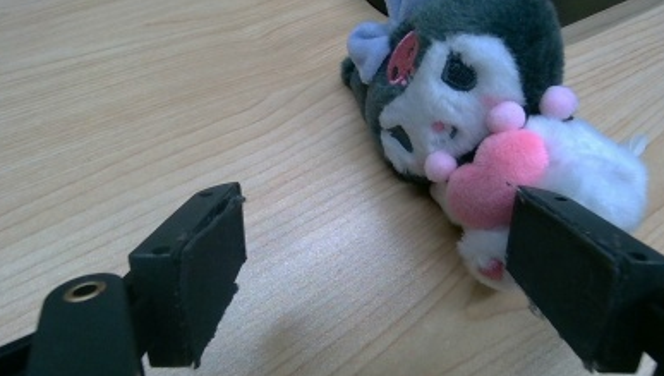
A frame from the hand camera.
Give a pixel on a plush toy, and its distance along the optical axis in inches. Don't guess: give not visible if it isn't shown.
(482, 109), 4.5 inches
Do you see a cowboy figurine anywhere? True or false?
false
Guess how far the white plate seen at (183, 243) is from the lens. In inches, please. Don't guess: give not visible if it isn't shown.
not visible
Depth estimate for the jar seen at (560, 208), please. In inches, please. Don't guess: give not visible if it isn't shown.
not visible
